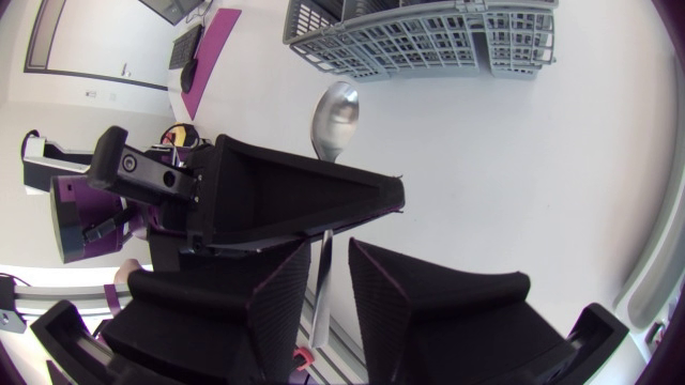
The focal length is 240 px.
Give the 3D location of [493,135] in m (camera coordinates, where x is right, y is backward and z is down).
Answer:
(0.149, -0.187, -0.042)

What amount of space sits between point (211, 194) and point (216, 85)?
1.854 ft

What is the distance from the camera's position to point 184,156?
43.0 centimetres

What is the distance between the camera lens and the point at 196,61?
2.134ft

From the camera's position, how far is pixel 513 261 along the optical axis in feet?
0.556

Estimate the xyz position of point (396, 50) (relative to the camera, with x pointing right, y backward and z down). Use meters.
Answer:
(0.053, -0.178, -0.108)

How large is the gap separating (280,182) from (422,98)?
19.0cm

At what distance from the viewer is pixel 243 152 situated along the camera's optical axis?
0.331 feet

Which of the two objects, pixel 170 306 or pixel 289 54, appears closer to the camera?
pixel 170 306

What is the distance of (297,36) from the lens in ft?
0.588

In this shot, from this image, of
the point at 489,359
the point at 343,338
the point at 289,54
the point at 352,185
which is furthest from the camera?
the point at 289,54

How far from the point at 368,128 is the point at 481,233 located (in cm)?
16.5

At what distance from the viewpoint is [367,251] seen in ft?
0.276

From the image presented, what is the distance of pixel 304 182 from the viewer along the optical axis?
0.106 metres

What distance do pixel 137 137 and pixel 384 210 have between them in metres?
2.736

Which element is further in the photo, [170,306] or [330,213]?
[330,213]

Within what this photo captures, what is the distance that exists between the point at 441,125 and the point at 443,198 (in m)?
0.072

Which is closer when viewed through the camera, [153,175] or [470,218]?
[153,175]

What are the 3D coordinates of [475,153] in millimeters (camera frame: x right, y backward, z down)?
(134, -199, -25)

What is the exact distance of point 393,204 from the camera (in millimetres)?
95

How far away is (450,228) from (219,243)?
0.202 meters

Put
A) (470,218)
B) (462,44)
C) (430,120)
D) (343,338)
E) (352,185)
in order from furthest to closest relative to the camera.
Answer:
1. (343,338)
2. (430,120)
3. (470,218)
4. (462,44)
5. (352,185)

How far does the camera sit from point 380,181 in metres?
0.097
